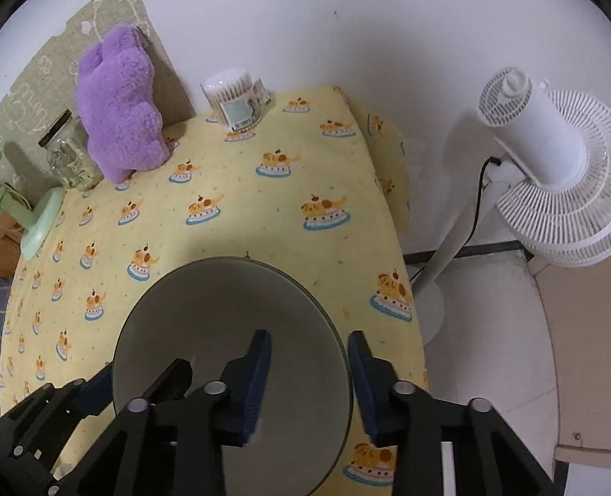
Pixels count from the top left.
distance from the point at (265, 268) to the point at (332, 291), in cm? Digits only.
7.4
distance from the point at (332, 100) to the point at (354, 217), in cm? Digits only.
18.9
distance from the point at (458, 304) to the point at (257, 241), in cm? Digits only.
88.1
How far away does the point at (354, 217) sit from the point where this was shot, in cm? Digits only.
20.5
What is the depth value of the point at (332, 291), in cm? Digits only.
17.9
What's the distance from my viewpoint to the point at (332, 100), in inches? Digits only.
11.7
